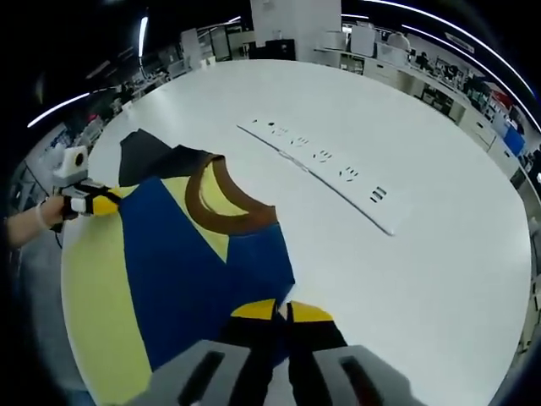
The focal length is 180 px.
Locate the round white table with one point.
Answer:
(439, 254)

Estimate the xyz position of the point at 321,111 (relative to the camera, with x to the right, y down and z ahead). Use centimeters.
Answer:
(8.1, -20.7, 29.7)

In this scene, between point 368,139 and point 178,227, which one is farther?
point 368,139

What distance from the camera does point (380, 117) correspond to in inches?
11.29

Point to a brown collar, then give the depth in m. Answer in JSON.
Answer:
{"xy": [232, 218], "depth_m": 0.173}

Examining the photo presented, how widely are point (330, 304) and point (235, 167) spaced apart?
0.192m

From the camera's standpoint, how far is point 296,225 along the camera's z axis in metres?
0.170

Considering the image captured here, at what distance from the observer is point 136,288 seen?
0.448 ft

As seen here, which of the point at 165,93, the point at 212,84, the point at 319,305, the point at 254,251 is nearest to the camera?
the point at 319,305

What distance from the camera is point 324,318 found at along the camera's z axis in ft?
0.264

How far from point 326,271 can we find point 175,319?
14.4 centimetres

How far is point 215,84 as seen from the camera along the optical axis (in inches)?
20.18

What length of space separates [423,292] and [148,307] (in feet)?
0.899

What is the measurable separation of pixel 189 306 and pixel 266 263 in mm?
81

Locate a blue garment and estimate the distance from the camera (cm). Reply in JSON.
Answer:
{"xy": [186, 262], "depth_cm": 15.1}

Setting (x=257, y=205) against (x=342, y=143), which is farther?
(x=342, y=143)

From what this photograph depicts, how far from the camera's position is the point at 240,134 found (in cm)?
26.5

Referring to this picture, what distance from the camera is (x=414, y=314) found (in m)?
0.111

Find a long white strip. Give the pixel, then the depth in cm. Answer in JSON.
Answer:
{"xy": [330, 165], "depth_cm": 21.1}

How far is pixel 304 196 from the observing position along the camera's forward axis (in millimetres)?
188

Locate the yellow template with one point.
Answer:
[93, 296]

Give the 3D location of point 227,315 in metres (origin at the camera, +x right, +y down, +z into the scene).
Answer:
(-0.043, 0.080, 0.125)
